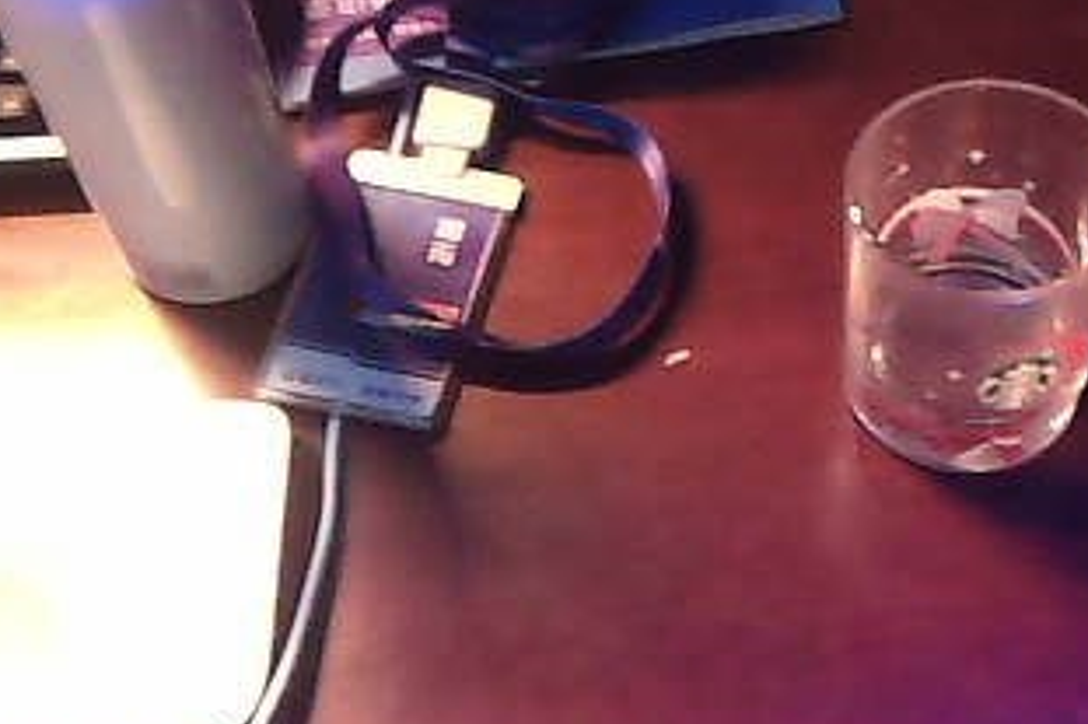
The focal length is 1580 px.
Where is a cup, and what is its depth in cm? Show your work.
Location: (991, 197)
Endpoints: (993, 78), (993, 470)
Apparent size = 470 - 78 = 392 px
True size ≈ 11.4 cm
Depth = focal length · true size / apparent size = 1580 · 11.4 / 392 = 45.9 cm
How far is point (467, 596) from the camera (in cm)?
45.9
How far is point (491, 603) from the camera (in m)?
0.46
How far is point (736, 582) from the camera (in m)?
0.46
